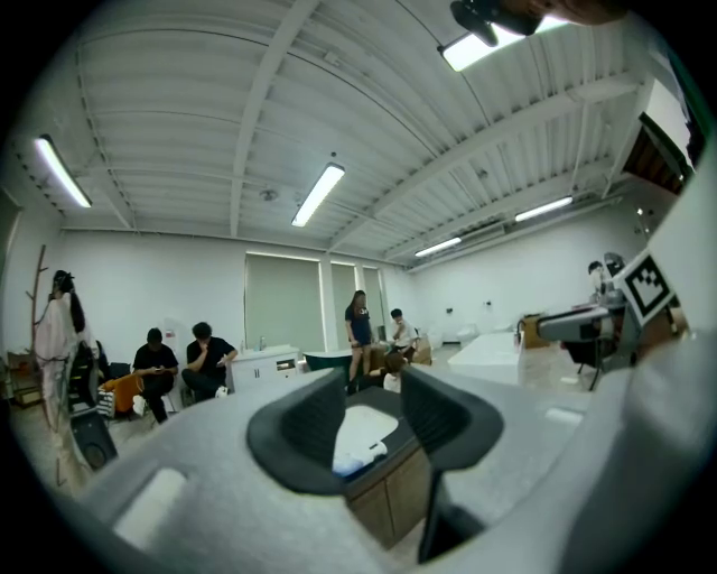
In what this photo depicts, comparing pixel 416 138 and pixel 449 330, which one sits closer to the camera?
pixel 416 138

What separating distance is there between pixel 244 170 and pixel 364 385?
9.156 ft

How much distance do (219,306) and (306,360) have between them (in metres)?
1.680

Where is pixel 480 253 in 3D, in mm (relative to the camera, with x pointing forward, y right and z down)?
(4030, 3016, -814)

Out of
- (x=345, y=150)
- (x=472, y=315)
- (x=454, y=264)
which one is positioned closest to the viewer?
(x=345, y=150)

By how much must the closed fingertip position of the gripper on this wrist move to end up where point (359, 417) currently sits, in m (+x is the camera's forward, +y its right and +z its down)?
(0.543, -0.047, 0.556)

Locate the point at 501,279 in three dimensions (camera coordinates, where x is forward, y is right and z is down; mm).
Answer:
(3629, 3375, -112)

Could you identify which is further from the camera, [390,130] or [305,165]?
[305,165]

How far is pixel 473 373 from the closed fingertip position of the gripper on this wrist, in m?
1.833

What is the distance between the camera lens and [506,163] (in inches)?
63.41

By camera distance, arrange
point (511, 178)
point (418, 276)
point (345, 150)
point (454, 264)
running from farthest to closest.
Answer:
point (418, 276)
point (454, 264)
point (511, 178)
point (345, 150)

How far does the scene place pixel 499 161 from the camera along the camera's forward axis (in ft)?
5.321

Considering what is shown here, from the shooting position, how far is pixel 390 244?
4.168 metres

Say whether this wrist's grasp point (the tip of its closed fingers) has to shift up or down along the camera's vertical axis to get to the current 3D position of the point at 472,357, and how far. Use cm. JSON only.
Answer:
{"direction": "down", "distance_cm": 75.7}

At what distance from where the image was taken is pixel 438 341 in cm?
430.3

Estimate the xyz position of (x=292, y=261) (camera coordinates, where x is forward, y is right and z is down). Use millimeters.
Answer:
(3251, -1517, -456)

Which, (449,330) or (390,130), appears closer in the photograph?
(390,130)

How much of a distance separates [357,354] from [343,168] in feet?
8.227

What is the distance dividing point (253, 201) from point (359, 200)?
1.508 m

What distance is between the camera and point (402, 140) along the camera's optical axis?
1.425 meters

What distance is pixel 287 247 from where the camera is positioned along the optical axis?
10.473ft

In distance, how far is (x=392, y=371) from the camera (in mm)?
1313

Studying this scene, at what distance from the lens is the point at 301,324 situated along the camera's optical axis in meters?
3.122

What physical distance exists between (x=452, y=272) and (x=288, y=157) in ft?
15.261

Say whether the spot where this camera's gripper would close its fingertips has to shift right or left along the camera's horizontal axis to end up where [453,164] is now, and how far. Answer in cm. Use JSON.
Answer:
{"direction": "right", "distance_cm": 93.5}

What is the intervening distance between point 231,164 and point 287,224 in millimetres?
1406

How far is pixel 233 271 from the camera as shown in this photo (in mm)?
2441
